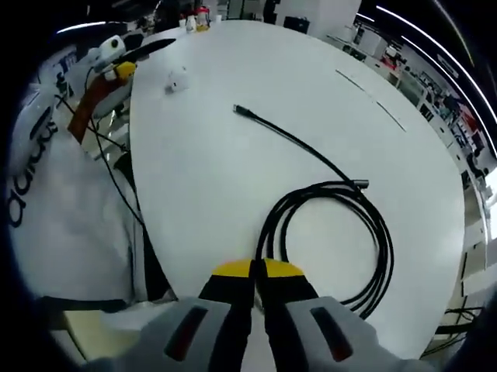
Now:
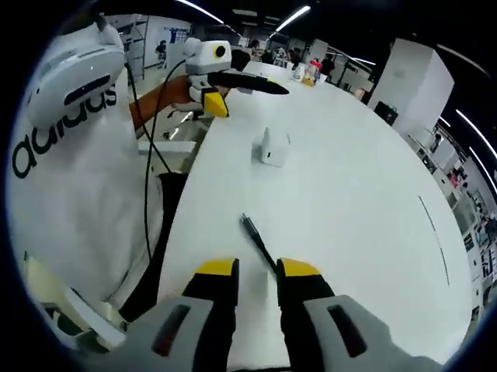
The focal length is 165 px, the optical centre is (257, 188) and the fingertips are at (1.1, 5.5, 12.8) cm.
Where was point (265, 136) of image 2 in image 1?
[170, 76]
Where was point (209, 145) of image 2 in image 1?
[135, 111]
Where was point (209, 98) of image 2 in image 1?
[121, 67]
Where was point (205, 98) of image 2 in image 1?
[118, 70]
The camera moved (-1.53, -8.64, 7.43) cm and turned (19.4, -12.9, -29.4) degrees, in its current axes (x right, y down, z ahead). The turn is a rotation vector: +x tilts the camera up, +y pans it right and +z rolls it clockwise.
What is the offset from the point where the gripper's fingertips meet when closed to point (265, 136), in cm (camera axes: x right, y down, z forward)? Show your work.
Same point in image 1: (170, 76)
Lens distortion: too large to triangulate
Estimated depth ~ 22.3 cm
Right of the camera ~ 1.2 cm
Down from the camera ~ -7.5 cm
Offset = (right, down, depth) - fingertips = (1.2, -7.5, 22.3) - (1.1, 5.5, 12.8) = (0.1, -13.0, 9.5) cm
Would closing now pinch that exact spot? no
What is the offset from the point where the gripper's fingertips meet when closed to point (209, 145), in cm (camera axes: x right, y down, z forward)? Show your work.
Same point in image 1: (135, 111)
Lens distortion: too large to triangulate
Estimated depth ~ 23.0 cm
Right of the camera ~ -7.2 cm
Down from the camera ~ -6.5 cm
Offset = (right, down, depth) - fingertips = (-7.2, -6.5, 23.0) - (1.1, 5.5, 12.8) = (-8.3, -12.0, 10.2) cm
Would closing now pinch that exact spot? no
